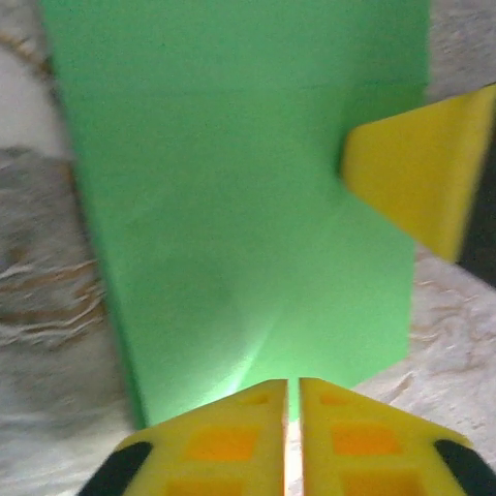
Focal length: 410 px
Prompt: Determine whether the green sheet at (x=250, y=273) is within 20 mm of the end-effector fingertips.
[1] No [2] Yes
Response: [1] No

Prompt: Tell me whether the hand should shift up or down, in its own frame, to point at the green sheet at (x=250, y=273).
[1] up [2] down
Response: [1] up

